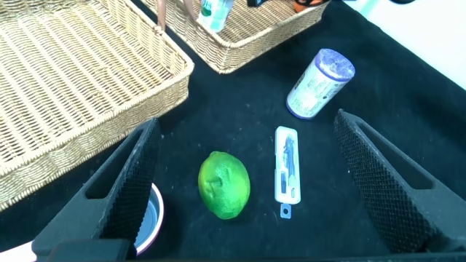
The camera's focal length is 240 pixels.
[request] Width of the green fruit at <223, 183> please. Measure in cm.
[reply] Approximately 7.1 centimeters
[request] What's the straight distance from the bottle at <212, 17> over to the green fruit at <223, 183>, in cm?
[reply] Approximately 29.3 centimeters
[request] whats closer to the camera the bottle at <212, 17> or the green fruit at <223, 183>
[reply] The green fruit
